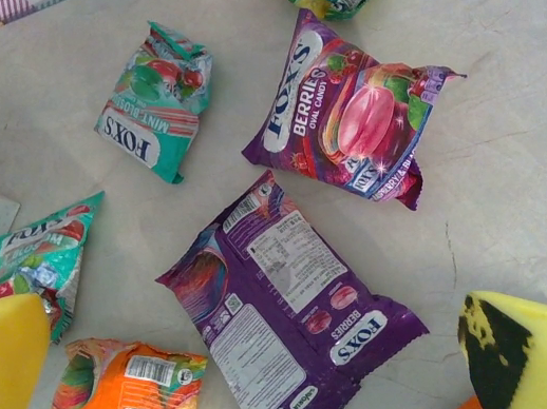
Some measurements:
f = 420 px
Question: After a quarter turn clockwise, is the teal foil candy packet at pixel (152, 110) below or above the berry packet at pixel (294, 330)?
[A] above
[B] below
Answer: A

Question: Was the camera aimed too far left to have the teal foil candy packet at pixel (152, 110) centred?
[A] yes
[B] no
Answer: B

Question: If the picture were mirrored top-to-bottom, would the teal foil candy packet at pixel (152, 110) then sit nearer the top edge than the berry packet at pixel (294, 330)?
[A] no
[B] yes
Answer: A

